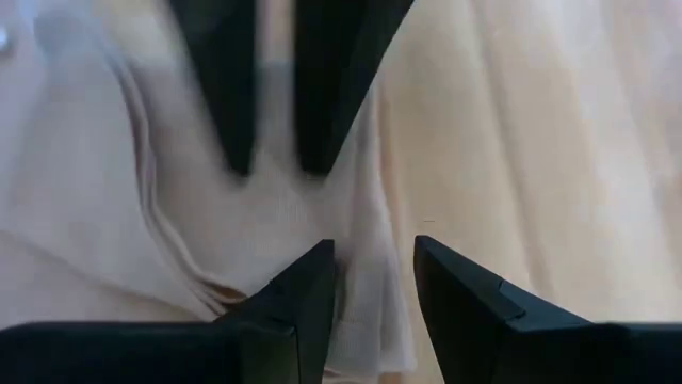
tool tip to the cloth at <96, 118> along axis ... 3.4 cm
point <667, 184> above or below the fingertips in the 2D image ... above
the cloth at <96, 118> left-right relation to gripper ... left
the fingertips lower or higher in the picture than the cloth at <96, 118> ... lower
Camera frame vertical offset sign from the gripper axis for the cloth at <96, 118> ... up
